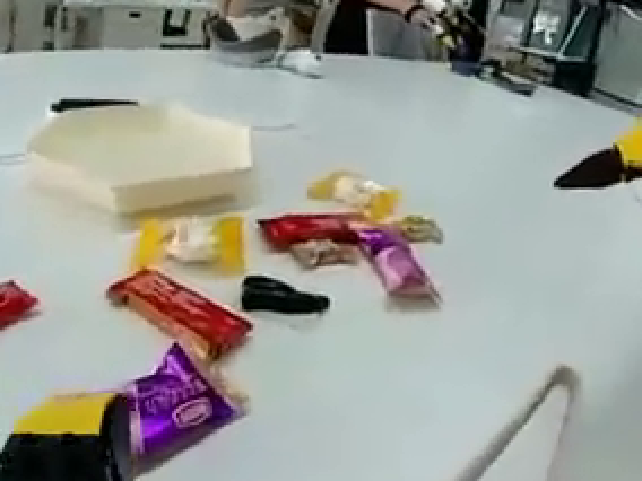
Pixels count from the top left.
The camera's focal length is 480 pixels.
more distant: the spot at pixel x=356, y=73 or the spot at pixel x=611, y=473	the spot at pixel x=356, y=73
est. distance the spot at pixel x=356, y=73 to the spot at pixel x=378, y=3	54.1 cm
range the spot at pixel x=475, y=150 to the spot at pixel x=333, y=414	52.2 cm
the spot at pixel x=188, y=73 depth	81.6 cm
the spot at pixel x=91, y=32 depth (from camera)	251.6 cm
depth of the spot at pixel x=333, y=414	21.1 cm
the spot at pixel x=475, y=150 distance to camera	64.0 cm
